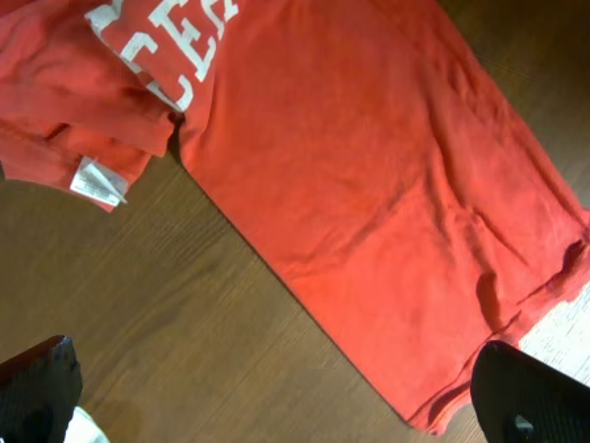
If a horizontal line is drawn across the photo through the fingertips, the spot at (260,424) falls below it.
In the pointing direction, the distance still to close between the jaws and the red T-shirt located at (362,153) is 25.3 centimeters.
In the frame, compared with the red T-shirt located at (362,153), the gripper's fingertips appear lower.
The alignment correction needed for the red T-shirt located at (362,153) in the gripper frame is 6.7 centimeters to the right and 3.2 centimeters down.
